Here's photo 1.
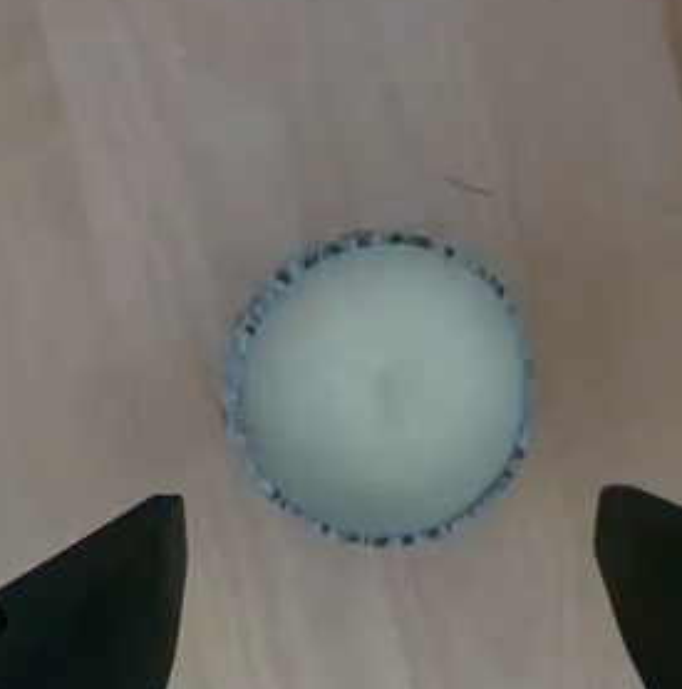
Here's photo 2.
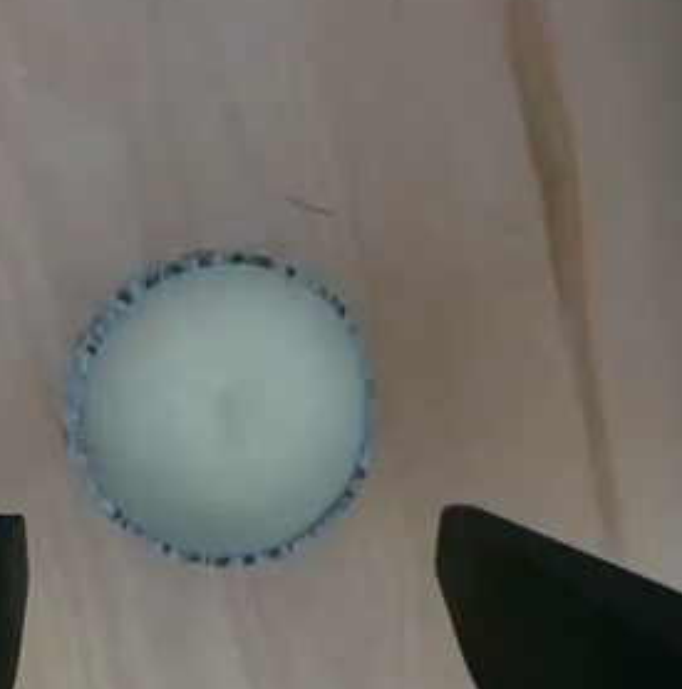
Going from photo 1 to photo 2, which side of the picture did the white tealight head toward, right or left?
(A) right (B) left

(B)

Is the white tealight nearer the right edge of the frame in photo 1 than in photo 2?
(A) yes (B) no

(A)

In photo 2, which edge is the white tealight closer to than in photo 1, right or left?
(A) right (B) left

(B)

